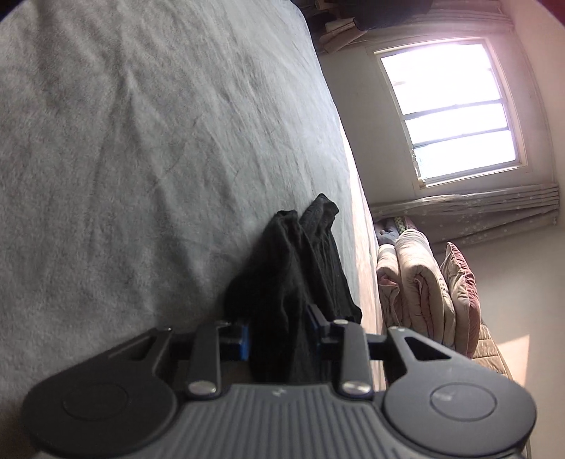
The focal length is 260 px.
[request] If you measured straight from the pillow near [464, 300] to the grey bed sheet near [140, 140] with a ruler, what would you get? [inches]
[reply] approx. 48.6 in
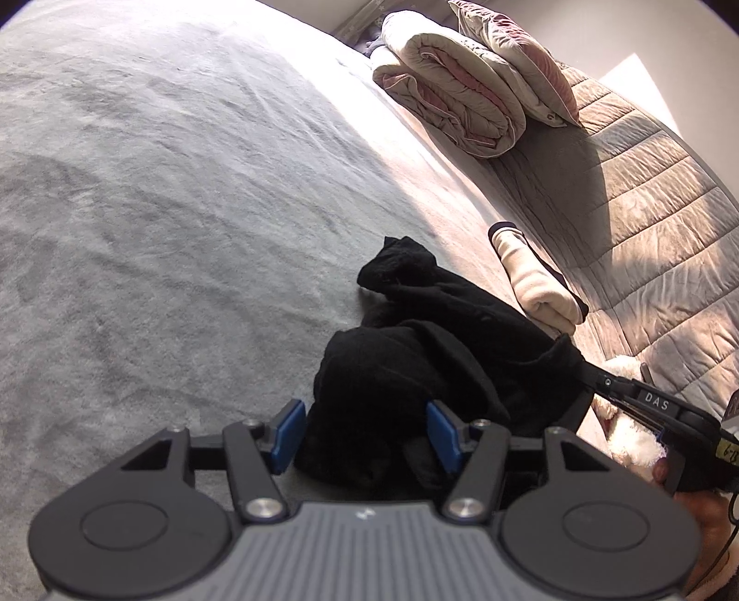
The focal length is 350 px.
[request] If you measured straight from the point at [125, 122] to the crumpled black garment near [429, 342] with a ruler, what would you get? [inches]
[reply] approx. 10.3 in
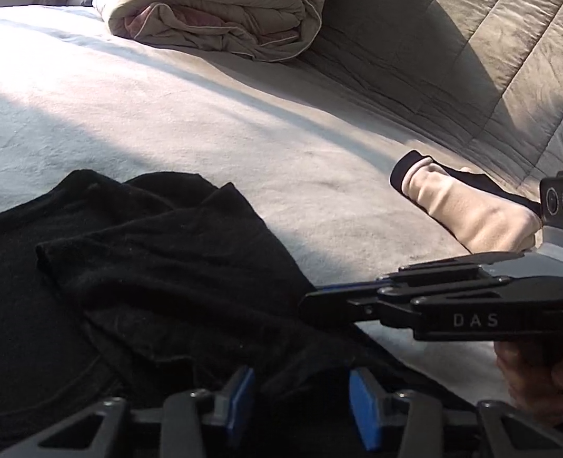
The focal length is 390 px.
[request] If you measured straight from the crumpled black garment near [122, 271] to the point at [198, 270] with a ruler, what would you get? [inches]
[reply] approx. 1.6 in
